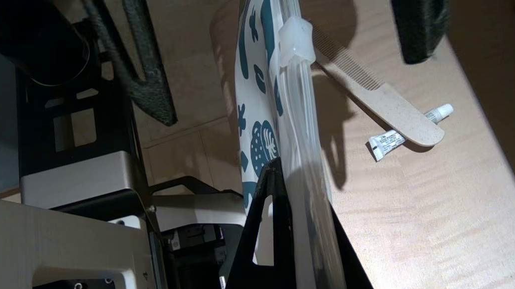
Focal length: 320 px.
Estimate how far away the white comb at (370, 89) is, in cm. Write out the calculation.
Real size ≈ 2.6 cm
Edge pixels: (359, 103), (379, 79)
Size in the image = √((379 - 359)² + (103 - 79)²) = 31 px
Depth = focal length × real size / size in the image = 320 × 2.6 / 31 = 26.8 cm
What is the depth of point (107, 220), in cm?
39.5
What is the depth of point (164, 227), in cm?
79.0
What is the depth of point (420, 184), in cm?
25.0
